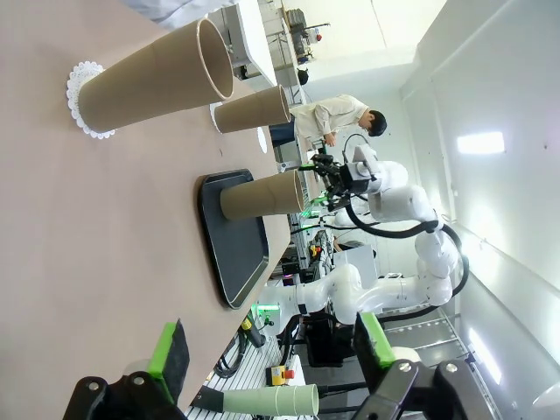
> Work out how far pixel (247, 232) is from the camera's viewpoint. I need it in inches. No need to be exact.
31 inches
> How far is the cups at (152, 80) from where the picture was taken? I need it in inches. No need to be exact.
10 inches
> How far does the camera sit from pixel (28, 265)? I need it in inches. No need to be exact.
8 inches
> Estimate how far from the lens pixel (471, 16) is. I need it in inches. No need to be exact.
85 inches
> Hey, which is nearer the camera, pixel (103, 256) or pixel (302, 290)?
pixel (103, 256)
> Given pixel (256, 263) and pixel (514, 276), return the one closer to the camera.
pixel (256, 263)
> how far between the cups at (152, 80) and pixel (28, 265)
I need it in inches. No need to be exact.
8 inches
